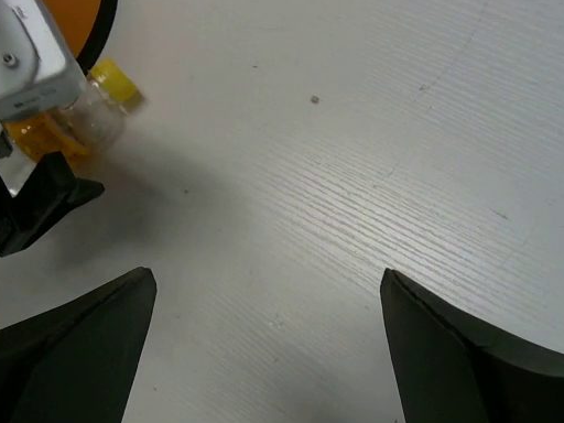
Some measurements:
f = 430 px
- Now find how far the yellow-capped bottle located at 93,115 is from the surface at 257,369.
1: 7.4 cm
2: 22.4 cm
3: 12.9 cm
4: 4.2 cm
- 2
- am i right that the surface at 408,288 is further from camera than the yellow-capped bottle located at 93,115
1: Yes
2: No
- 2
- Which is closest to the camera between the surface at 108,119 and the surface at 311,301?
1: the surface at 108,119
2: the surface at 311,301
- 2
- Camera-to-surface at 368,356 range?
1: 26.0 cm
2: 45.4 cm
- 1
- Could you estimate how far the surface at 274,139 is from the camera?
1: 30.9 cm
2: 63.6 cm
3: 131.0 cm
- 1
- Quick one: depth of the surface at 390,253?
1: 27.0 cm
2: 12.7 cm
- 1
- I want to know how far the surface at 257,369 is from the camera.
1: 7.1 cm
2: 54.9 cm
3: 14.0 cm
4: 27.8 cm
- 4
